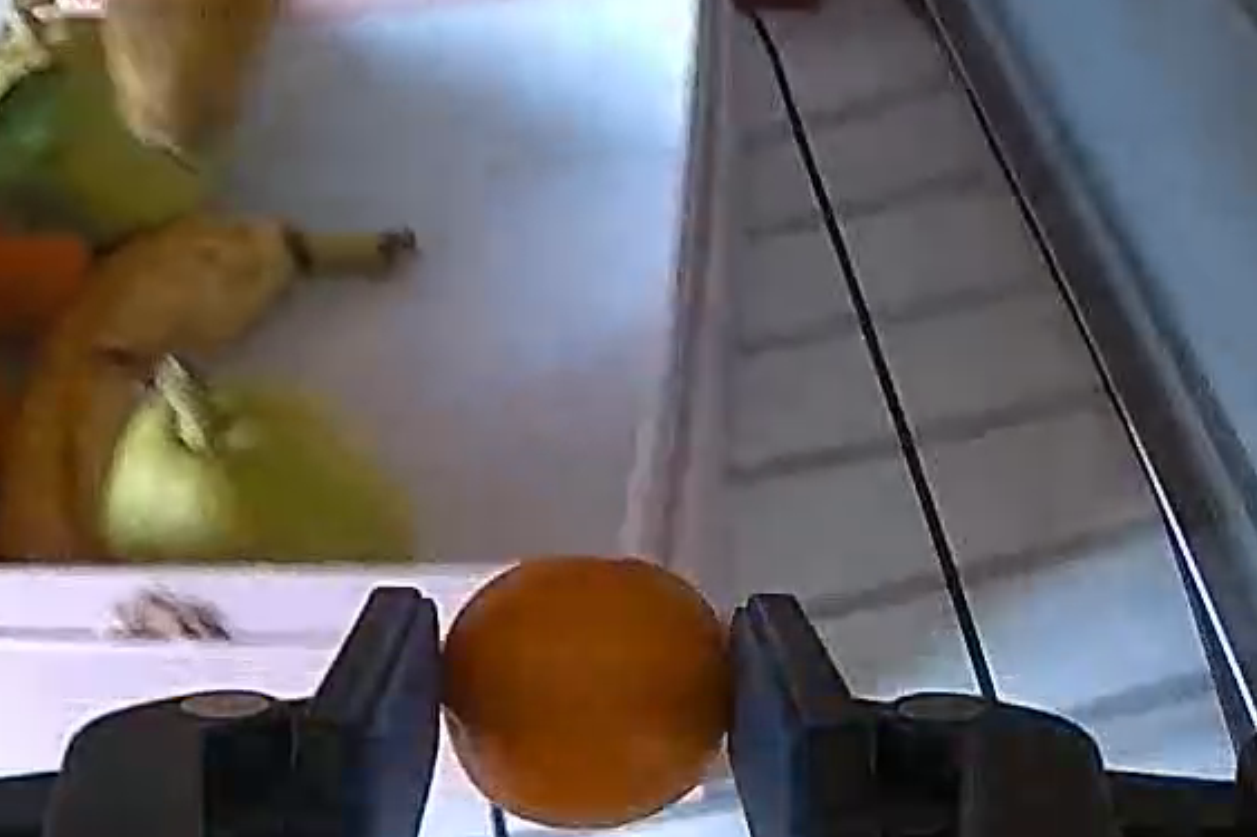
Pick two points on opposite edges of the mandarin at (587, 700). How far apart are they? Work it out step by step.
Physical span ≈ 2.1 cm
Edges: (587, 556), (587, 831)
Span in pixels = 831 - 556 = 275 px
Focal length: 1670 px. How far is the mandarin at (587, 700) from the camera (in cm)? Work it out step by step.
Depth = focal length × physical span / span in pixels = 1670 × 2.1 / 275 = 12.8 cm
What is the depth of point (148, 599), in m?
0.273
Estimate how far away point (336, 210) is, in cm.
43.5
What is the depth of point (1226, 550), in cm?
26.7
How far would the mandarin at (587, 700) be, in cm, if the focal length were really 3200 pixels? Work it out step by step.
Depth = focal length × physical span / span in pixels = 3200 × 2.1 / 275 = 24.4 cm
